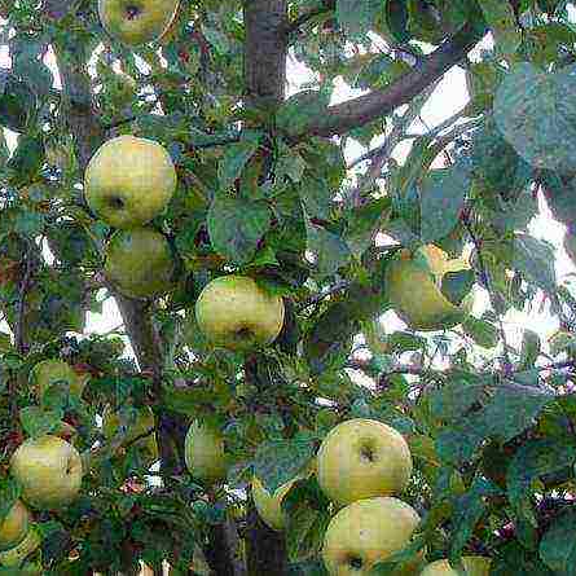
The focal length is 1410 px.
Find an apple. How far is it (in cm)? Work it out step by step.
Location: (130, 181)
Opposite edges: (93, 211), (166, 150)
Span in the image = sqrt((166 - 93)^2 + (211 - 150)^2) = 95 px
True span: about 7.9 cm
Distance = focal length * true span / span in the image = 1410 * 7.9 / 95 = 117.3 cm
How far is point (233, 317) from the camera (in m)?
1.13
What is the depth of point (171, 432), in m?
1.38
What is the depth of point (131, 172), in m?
1.16
